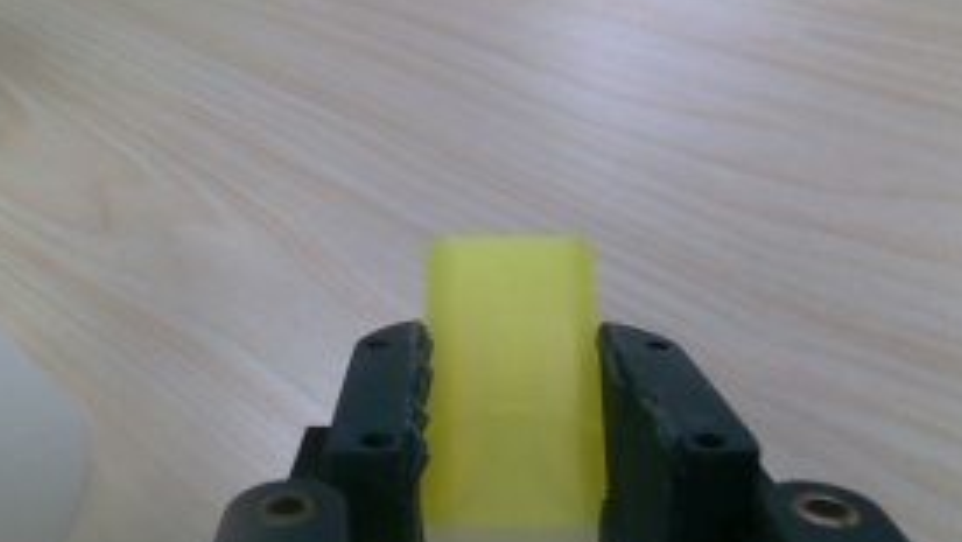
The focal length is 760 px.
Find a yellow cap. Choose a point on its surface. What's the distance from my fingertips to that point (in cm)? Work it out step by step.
Where the fingertips would meet: at (506, 386), depth: about 11.2 cm
Yellow cap: at (515, 473), depth: about 9.1 cm
Ahead = object depth - fingertip depth = 9.1 - 11.2 = -2.1 cm
Right of the fingertips: about -0.1 cm
Down from the fingertips: about 0.9 cm
Distance = sqrt(ahead^2 + right^2 + down^2) = sqrt((-2.1)^2 + (-0.1)^2 + 0.9^2) = 2.3 cm
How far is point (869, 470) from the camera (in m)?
0.157
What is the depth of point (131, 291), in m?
0.223
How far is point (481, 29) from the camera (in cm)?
27.6
